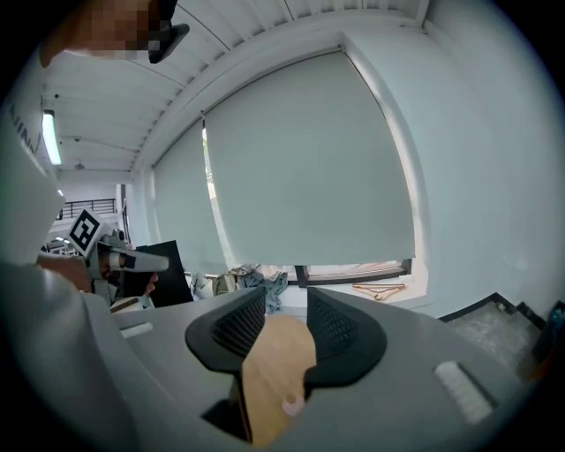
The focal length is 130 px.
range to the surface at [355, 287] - 93 centimetres.
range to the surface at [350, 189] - 84 centimetres.
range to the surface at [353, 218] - 86 centimetres.
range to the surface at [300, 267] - 112 centimetres.
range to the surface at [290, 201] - 102 centimetres.
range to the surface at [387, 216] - 77 centimetres.
